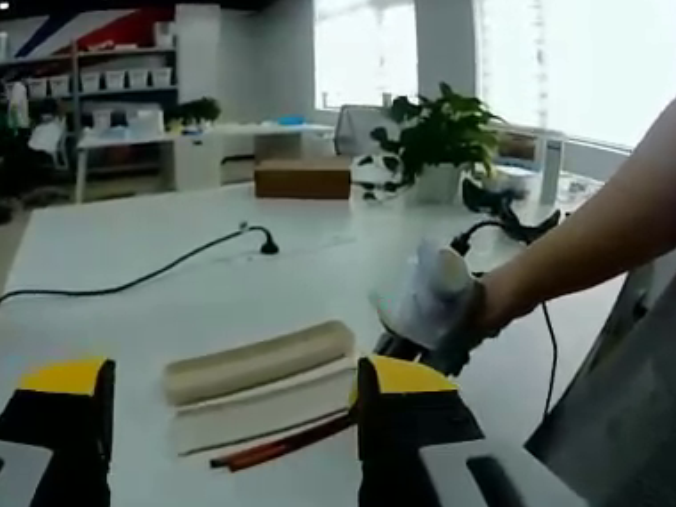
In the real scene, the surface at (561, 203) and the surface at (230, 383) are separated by 50 inches, point to point.
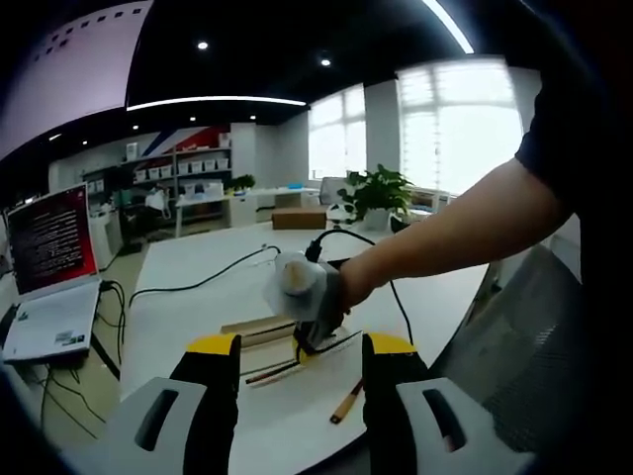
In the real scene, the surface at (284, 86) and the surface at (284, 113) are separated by 63 inches, point to point.
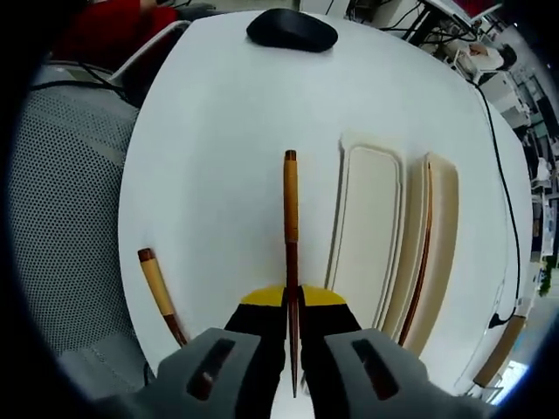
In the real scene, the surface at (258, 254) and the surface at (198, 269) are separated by 2 inches, point to point.
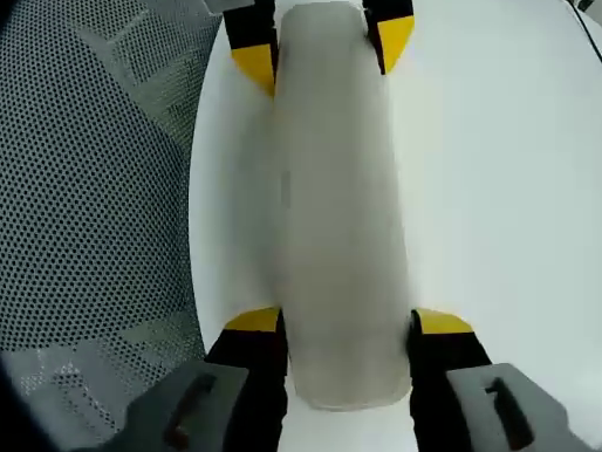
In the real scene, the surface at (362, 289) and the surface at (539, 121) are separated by 8 inches, point to point.
